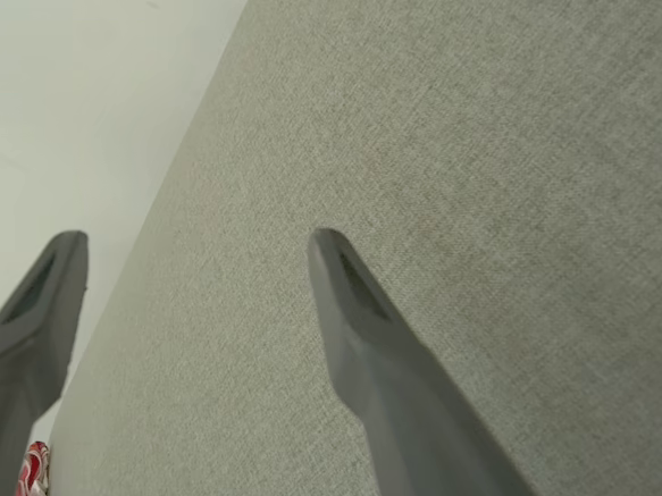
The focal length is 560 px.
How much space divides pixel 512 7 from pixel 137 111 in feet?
1.589

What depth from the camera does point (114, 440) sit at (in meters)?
0.378

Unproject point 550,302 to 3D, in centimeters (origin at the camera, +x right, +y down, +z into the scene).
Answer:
(5.4, 1.3, 15.5)

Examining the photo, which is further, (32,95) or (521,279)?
(32,95)

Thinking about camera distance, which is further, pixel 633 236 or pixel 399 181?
pixel 399 181

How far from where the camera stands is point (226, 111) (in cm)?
34.0

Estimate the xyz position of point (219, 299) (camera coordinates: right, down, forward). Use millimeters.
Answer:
(-57, 26, 286)

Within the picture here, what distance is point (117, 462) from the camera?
36.5 centimetres

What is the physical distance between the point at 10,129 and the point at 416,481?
0.607 m

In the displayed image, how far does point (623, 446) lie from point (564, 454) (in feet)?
0.045

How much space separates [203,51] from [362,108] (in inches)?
15.35

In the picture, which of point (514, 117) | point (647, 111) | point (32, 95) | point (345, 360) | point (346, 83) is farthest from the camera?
point (32, 95)

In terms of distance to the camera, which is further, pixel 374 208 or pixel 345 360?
pixel 374 208

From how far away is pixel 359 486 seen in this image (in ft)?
0.639

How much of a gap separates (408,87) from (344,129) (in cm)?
3.4

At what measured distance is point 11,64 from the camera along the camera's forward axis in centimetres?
49.3

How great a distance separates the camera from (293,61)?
275 mm

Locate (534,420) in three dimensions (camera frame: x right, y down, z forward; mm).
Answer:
(49, 42, 155)

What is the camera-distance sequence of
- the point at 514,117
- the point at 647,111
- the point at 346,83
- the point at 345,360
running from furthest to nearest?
1. the point at 346,83
2. the point at 514,117
3. the point at 647,111
4. the point at 345,360

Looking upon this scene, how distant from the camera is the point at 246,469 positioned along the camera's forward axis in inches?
9.55

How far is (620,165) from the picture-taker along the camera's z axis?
0.478 ft

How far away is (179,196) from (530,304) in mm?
276

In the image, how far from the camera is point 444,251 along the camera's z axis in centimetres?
18.0
